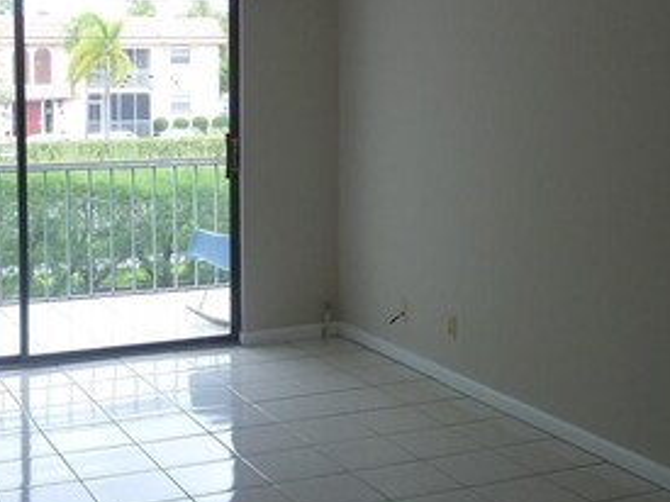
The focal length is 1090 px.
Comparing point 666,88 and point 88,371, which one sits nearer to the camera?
point 666,88

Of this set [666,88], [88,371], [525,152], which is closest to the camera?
[666,88]

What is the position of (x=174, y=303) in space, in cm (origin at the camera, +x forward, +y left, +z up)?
(696, 102, -33)

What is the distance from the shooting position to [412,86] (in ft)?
17.8

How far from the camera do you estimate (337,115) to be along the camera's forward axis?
613 centimetres

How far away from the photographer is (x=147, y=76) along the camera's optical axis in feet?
20.5

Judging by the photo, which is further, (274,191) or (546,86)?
(274,191)

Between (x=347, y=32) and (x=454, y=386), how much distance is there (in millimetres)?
2001

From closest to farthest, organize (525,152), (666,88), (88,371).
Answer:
(666,88) < (525,152) < (88,371)

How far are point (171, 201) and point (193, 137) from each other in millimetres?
451

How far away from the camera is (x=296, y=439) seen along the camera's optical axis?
15.1 ft

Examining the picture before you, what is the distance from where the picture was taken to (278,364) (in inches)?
226

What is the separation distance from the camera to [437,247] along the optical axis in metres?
5.37

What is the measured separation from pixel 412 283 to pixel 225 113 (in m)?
1.46

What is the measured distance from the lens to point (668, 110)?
3.98 meters

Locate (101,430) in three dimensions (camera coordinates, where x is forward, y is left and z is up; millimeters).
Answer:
(4663, 993, -754)

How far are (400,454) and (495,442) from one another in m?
0.43

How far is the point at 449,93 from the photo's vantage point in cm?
515

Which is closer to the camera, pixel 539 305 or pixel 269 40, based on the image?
pixel 539 305

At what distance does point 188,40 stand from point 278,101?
0.65m

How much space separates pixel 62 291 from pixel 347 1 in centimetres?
257

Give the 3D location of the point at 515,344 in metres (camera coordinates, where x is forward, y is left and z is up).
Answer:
(4.90, -0.78, -0.40)

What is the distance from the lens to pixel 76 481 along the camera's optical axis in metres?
4.09
